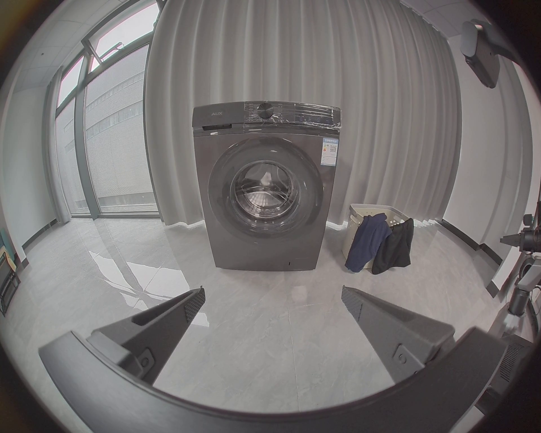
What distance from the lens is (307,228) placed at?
0.683 metres

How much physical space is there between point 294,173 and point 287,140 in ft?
0.431

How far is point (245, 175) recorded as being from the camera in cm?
59.6

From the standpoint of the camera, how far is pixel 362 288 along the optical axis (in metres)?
0.685

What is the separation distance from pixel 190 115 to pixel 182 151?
27.9cm

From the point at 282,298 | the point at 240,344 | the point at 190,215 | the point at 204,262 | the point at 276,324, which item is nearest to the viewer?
the point at 240,344

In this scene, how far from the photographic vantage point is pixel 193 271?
2.600 ft

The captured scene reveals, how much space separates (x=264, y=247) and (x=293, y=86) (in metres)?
1.086

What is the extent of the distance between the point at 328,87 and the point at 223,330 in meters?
1.553

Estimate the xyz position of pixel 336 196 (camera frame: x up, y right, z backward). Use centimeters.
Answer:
(17.9, 57.6, -122.1)

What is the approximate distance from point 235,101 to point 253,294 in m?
1.210

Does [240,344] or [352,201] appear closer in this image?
[240,344]

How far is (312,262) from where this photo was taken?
30.86 inches

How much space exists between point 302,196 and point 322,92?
2.899ft

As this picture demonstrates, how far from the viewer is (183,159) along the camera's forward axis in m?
1.008

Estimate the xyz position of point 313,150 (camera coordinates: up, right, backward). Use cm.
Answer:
(25.6, 16.6, -52.7)

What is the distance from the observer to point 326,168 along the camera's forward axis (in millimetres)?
560

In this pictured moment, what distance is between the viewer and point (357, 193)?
3.904 ft

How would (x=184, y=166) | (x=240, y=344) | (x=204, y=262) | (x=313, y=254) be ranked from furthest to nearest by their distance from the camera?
1. (x=184, y=166)
2. (x=204, y=262)
3. (x=313, y=254)
4. (x=240, y=344)

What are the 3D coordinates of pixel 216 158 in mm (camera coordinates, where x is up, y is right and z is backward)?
(230, -216, -546)

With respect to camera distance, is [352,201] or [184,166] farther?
[352,201]

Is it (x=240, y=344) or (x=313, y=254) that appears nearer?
(x=240, y=344)

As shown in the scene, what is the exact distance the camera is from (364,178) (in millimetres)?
1110
